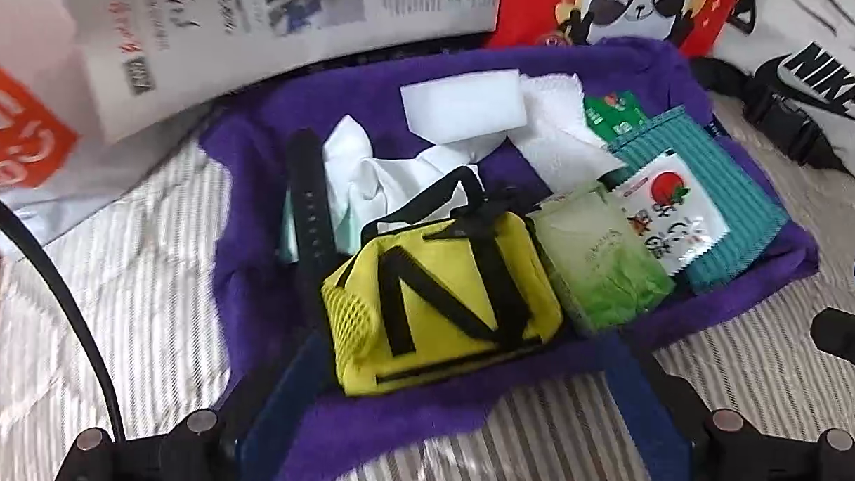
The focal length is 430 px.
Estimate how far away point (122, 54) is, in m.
0.157
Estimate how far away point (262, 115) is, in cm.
24.2
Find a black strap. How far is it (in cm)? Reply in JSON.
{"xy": [789, 128], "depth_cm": 31.0}
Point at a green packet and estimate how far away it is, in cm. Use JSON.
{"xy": [605, 277], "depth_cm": 20.4}
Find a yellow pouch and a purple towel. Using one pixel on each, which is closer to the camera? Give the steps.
Yellow pouch: pixel (434, 299), depth ≈ 19.2 cm
Purple towel: pixel (344, 432), depth ≈ 15.4 cm
Depths: 15.4 < 19.2
Answer: purple towel
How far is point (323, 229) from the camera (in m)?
0.208
